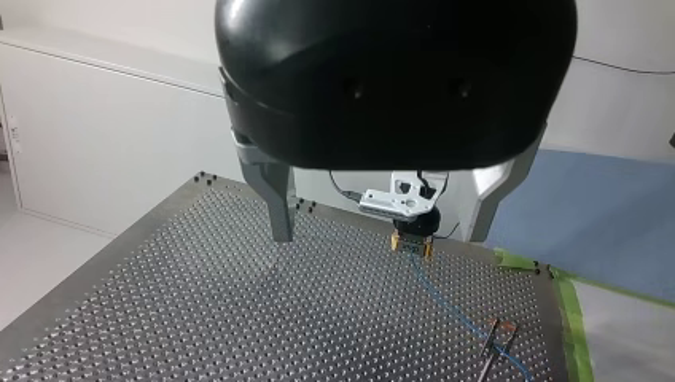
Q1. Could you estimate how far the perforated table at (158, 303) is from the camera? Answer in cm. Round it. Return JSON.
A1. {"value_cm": 74}

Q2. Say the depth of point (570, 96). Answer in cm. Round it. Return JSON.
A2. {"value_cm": 145}

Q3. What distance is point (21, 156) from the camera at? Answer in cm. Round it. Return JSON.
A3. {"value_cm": 184}

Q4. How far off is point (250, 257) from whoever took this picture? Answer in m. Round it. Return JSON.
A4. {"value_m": 0.89}

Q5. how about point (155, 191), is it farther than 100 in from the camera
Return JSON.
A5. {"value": false}

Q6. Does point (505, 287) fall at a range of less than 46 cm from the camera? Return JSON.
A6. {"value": false}

